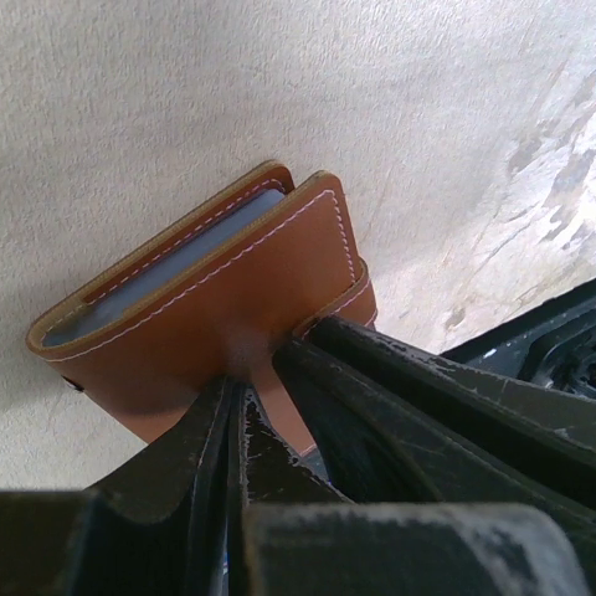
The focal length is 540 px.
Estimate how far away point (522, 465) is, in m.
0.101
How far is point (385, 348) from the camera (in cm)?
12.8
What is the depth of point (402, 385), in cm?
12.2
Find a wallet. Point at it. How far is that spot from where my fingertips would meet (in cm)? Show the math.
Where the fingertips would meet: pixel (231, 390), depth ≈ 14.8 cm
Wallet: pixel (250, 270), depth ≈ 12.2 cm
Forward = object depth - fingertip depth = 12.2 - 14.8 = -2.6 cm
Right of the fingertips ≈ 0.6 cm
Down from the fingertips ≈ -3.2 cm
Distance = sqrt(forward^2 + right^2 + down^2) = sqrt((-2.6)^2 + 0.6^2 + (-3.2)^2) = 4.2 cm
